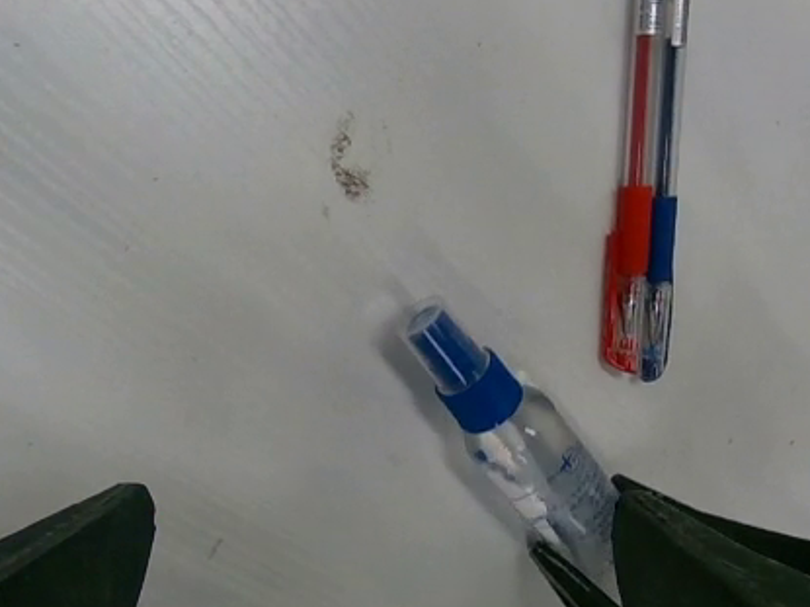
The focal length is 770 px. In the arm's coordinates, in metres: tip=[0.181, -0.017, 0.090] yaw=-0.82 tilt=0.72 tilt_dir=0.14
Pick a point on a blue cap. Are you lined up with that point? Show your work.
Blue cap: at (477, 387)
Where the gripper would land if lowered vertically: (255, 391)
Error right in the image ≈ 0.057 m
Error up in the image ≈ 0.001 m
Image right, in the arm's axes = (cos(yaw), sin(yaw)) = (cos(-0.82), sin(-0.82)) = (0.682, -0.731)
Image up, in the arm's axes = (-sin(yaw), cos(yaw)) = (0.731, 0.682)
Move = error right * image right + error up * image up = 0.057 * (0.682, -0.731) + 0.001 * (0.731, 0.682) = (0.040, -0.041) m
New position = tip + move = (0.181, -0.017) + (0.040, -0.041) = (0.221, -0.058) m
Distance to move = sqrt(0.040^2 + (-0.041)^2) = 0.057 m
Lined up (within 0.02 m)? 0.057 >= 0.02, so no
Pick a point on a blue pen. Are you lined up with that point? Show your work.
Blue pen: at (658, 319)
Where the gripper would land if lowered vertically: (255, 391)
Error right in the image ≈ 0.145 m
Error up in the image ≈ 0.011 m
Image right, in the arm's axes = (cos(yaw), sin(yaw)) = (cos(-0.82), sin(-0.82)) = (0.682, -0.731)
Image up, in the arm's axes = (-sin(yaw), cos(yaw)) = (0.731, 0.682)
Move = error right * image right + error up * image up = 0.145 * (0.682, -0.731) + 0.011 * (0.731, 0.682) = (0.107, -0.098) m
New position = tip + move = (0.181, -0.017) + (0.107, -0.098) = (0.288, -0.115) m
Distance to move = sqrt(0.107^2 + (-0.098)^2) = 0.145 m
Lined up (within 0.02 m)? 0.145 >= 0.02, so no
